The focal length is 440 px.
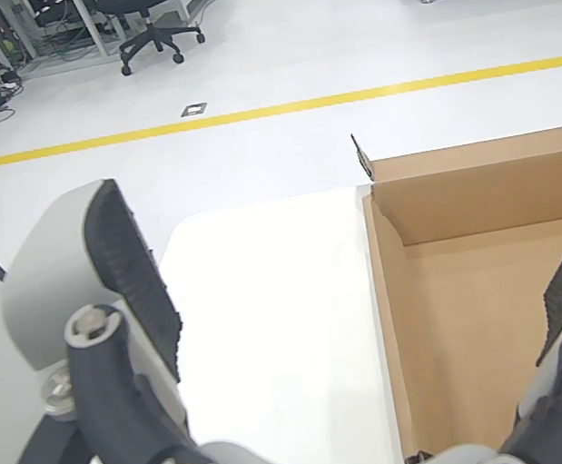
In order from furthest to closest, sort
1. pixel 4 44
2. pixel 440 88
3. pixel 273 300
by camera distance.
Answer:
pixel 4 44, pixel 440 88, pixel 273 300

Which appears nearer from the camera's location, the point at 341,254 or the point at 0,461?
the point at 341,254

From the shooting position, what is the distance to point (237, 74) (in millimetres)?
2613

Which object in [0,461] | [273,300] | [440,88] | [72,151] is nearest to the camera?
[273,300]

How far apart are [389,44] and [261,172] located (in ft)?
4.126

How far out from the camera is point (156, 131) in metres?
2.343

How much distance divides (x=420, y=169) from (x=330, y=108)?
1.753 metres

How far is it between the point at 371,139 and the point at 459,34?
3.602 feet

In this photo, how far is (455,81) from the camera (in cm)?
196.8

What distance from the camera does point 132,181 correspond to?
2054 millimetres

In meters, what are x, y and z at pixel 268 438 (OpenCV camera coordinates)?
(-0.009, 0.147, 0.321)

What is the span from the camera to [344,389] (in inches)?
12.98

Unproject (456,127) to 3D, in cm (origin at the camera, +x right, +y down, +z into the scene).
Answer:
(73.2, -43.7, 171.8)

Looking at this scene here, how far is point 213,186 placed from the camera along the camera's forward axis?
73.35 inches

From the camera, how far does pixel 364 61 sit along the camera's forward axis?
2351 millimetres

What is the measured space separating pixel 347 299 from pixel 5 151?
2.860 metres

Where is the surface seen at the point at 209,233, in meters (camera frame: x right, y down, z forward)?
(-0.078, 0.001, 0.495)

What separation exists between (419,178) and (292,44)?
104.75 inches

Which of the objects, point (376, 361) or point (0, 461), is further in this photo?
point (0, 461)

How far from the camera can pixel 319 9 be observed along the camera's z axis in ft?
10.192

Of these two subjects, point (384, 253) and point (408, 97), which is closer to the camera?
point (384, 253)

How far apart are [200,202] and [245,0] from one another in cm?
272.3

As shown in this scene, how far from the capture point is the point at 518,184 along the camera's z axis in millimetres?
358
